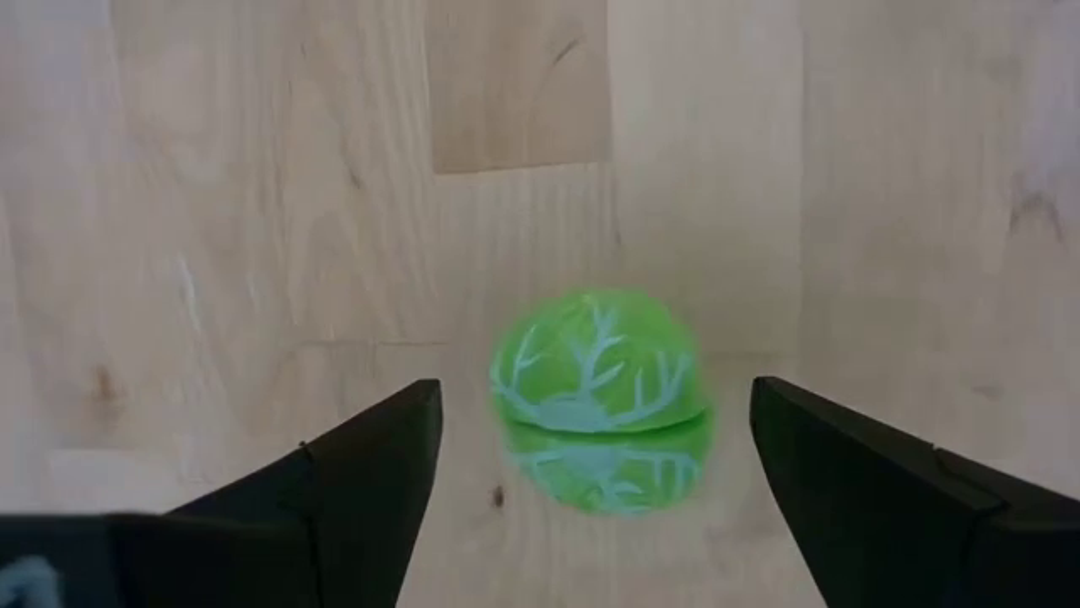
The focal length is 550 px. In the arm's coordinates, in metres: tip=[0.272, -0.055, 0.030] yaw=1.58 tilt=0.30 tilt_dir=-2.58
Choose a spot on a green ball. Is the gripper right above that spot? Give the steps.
Green ball: pixel (601, 404)
Spot straight below the gripper: (596, 398)
Gap right in the image ≈ 0.001 m
Gap up in the image ≈ -0.001 m
Image right, in the arm's axes = (cos(yaw), sin(yaw)) = (cos(1.58), sin(1.58)) = (-0.009, 1.000)
Image up, in the arm's axes = (-sin(yaw), cos(yaw)) = (-1.000, -0.009)
Move = gap right · image right + gap up · image up = 0.001 · (-0.009, 1.000) + (-0.001) · (-1.000, -0.009) = (0.001, 0.001) m
Goal = tip + move = (0.272, -0.055) + (0.001, 0.001) = (0.273, -0.054) m
Distance to move = √(0.001² + 0.001²) = 0.001 m
Lined up (within 0.02 m)? 0.001 < 0.02, so yes
